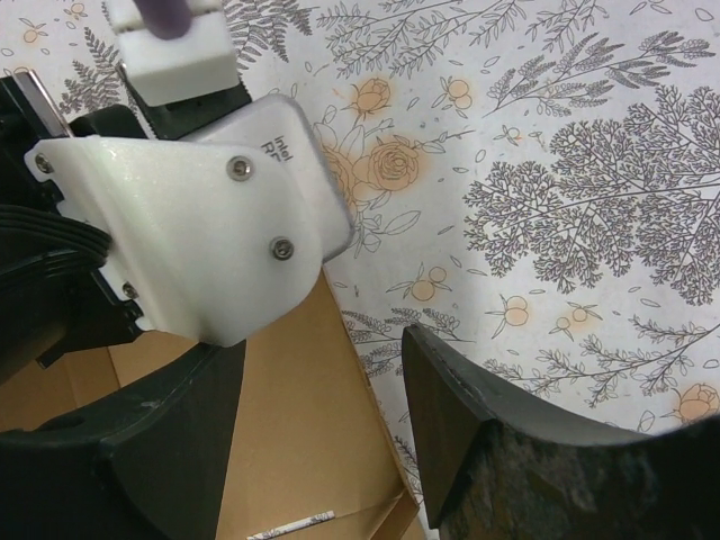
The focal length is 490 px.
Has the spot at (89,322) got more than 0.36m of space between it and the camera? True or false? False.
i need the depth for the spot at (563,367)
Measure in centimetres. The camera is 24.7cm from the spot at (563,367).
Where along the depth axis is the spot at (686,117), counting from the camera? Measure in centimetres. 25.1cm, roughly.
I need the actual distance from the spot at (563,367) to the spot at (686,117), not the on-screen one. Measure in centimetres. That's roughly 13.8cm.
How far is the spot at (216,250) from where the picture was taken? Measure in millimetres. It's 105mm away.
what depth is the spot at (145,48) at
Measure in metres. Maybe 0.077m.
